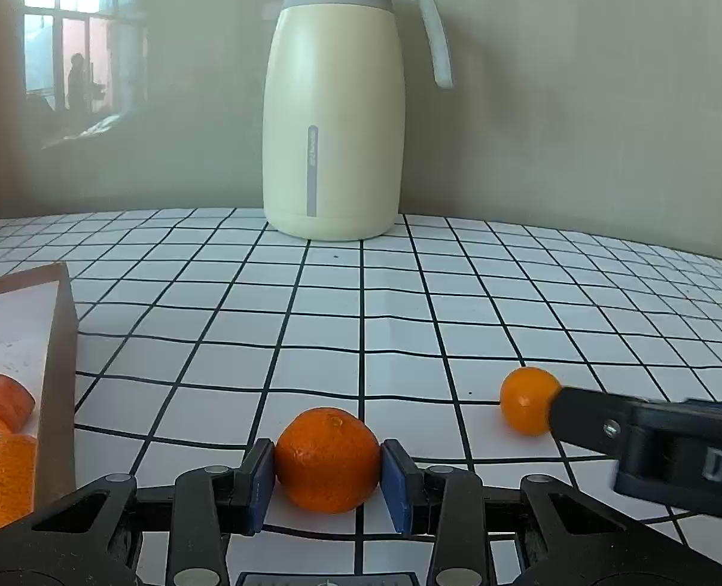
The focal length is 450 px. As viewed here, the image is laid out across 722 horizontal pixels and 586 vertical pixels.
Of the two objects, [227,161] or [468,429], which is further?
[227,161]

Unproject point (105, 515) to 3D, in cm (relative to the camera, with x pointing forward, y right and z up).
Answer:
(6.7, -4.8, -4.1)

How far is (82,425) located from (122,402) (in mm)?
25

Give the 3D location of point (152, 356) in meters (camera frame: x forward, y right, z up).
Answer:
(0.230, -0.117, -0.034)

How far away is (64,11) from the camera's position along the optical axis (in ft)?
1.33

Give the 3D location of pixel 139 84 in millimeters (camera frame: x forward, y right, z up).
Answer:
(459, -263, 265)

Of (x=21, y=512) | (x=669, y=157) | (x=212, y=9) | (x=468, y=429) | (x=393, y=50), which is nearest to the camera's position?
(x=21, y=512)

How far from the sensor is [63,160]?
49.2cm

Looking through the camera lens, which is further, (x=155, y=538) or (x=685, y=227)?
(x=685, y=227)

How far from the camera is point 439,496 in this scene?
0.10m

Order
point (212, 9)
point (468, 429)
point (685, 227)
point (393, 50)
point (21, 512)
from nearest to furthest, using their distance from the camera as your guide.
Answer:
1. point (21, 512)
2. point (468, 429)
3. point (393, 50)
4. point (212, 9)
5. point (685, 227)

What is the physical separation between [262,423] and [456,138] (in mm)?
414

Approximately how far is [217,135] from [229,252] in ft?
0.66

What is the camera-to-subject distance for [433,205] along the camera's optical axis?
0.52 metres

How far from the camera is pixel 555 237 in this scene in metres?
0.47

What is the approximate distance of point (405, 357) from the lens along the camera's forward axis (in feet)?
0.81

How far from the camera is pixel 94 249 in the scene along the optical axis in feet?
1.23

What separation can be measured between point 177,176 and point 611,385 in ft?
1.66

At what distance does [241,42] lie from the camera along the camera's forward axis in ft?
1.46

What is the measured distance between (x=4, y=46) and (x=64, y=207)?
280 millimetres

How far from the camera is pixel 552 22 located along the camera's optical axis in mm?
426

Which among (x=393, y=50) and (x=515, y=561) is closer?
(x=515, y=561)

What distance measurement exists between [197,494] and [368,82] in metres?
0.35
